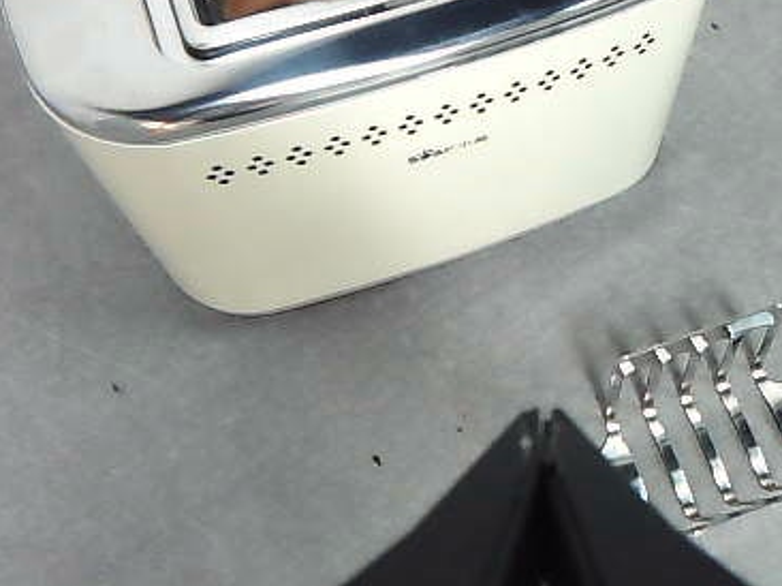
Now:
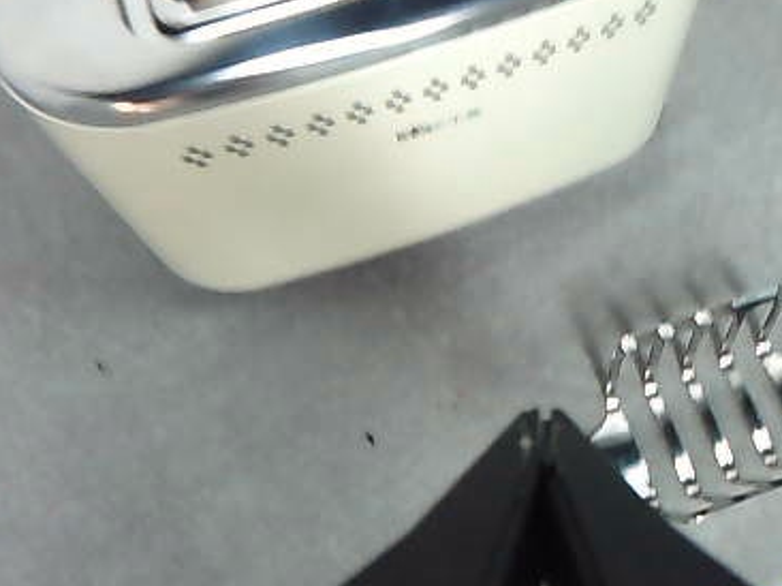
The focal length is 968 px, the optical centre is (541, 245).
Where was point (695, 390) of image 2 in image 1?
[693, 414]
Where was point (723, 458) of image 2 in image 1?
[720, 481]
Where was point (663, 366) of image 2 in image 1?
[662, 390]
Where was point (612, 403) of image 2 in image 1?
[612, 426]
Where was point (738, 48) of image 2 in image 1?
[733, 86]
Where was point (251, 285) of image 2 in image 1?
[264, 309]
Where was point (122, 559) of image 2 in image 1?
[132, 575]
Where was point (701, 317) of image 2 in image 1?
[699, 342]
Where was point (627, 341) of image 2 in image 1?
[625, 363]
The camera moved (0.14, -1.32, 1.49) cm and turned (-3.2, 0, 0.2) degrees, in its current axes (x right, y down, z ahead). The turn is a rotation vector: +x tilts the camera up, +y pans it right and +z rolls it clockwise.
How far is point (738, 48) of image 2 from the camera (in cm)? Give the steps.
In image 1: (733, 86)
Lens distortion: small
Corrected for the turn = (733, 86) rotated by (3.2, 0, -0.2) degrees = (734, 29)
Parallax in y = 29 − 48 = -19 px
Pixels from centre = 29 − 245 = -216 px
Depth = (focal length × move down − pixels from centre × move ahead) / parallax = (968 × (-1.32) − (-216) × 1.49) / (-19) = (-1277.76 − (-321.84)) / (-19) = -955.92 / (-19) = 50.3 cm
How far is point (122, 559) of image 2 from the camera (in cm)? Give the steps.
In image 1: (132, 575)
Lens distortion: small
Corrected for the turn = (132, 575) rotated by (3.2, 0, -0.2) degrees = (140, 517)
Parallax in y = 517 − 559 = -42 px
Pixels from centre = 517 − 245 = 272 px
Depth = (focal length × move down − pixels from centre × move ahead) / parallax = (968 × (-1.32) − 272 × 1.49) / (-42) = (-1277.76 − 405.28) / (-42) = -1683.04 / (-42) = 40.1 cm
